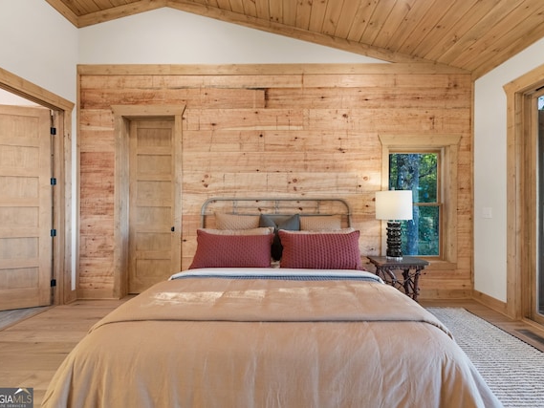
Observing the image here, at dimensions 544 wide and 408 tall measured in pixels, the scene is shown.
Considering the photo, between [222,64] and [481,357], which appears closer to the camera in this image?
[481,357]

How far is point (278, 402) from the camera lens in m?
1.15

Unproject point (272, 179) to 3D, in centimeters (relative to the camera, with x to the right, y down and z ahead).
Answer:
(1, -30, 353)

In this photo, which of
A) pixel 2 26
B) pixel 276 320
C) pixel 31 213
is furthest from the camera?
pixel 31 213

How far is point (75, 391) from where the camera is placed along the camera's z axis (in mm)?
1218

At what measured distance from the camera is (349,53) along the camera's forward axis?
3515 mm

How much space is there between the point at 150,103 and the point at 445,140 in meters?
3.63

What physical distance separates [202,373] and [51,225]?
10.5 ft

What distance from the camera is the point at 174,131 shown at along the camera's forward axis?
11.9 feet

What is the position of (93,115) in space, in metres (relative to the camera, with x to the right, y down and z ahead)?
(-2.20, -1.09, 3.62)

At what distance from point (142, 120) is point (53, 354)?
2.69 m

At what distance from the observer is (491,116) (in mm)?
3235

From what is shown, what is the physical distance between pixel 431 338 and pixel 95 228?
12.3 ft

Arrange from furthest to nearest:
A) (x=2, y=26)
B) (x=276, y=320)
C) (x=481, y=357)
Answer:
1. (x=2, y=26)
2. (x=481, y=357)
3. (x=276, y=320)

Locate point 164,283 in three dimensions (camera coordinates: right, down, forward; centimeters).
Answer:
(-76, 57, 209)

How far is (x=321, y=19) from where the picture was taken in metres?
3.21

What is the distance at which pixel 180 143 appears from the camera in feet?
11.6

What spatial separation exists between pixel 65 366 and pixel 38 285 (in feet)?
9.17

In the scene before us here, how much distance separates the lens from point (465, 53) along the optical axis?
3.20 meters

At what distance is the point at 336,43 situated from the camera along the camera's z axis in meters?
3.48

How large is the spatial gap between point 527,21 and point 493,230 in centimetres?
206

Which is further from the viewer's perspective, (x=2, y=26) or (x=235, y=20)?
(x=235, y=20)
